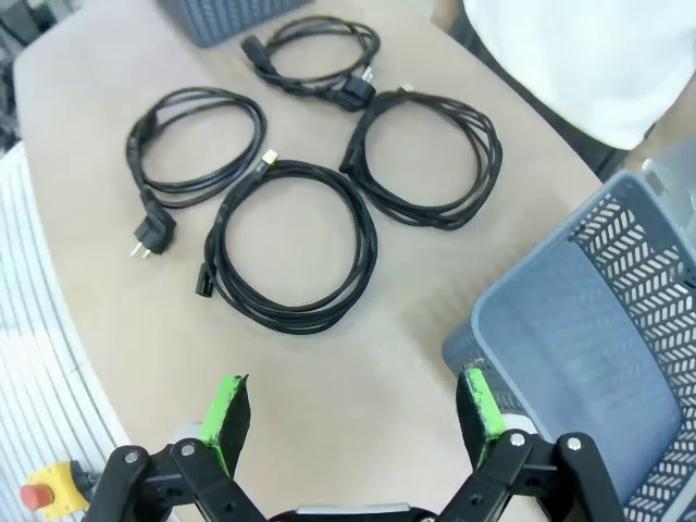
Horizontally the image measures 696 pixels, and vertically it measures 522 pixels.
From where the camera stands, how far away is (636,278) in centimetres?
32.6

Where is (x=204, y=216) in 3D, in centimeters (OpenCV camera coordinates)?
(-14.9, -5.6, 38.8)

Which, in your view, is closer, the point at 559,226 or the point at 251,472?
the point at 559,226

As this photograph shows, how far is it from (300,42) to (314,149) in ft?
0.606

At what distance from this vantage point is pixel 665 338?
318 mm

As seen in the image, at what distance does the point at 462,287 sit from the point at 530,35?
0.336 metres

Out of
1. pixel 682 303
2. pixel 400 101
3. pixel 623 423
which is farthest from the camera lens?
pixel 400 101

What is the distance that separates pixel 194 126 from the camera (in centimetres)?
42.3

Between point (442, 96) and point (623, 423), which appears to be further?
point (442, 96)

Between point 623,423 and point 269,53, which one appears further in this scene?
point 269,53

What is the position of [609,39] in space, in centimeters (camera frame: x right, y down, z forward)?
(29.4, -26.0, 31.8)

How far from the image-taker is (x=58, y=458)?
0.427 meters

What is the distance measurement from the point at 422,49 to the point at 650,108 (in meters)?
0.309

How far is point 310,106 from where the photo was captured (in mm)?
431

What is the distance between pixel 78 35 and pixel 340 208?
0.605 metres

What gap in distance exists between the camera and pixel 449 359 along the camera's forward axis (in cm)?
32.7

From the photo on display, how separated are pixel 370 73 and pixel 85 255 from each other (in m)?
0.391

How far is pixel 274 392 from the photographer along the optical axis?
33.8cm

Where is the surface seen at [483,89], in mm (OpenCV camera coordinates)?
(173, -232, 448)

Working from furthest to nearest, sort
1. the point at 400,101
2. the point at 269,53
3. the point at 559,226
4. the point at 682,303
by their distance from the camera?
the point at 269,53 > the point at 400,101 > the point at 682,303 > the point at 559,226

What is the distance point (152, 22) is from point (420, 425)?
679 millimetres

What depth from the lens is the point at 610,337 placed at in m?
0.351

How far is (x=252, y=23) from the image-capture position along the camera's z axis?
0.470 meters
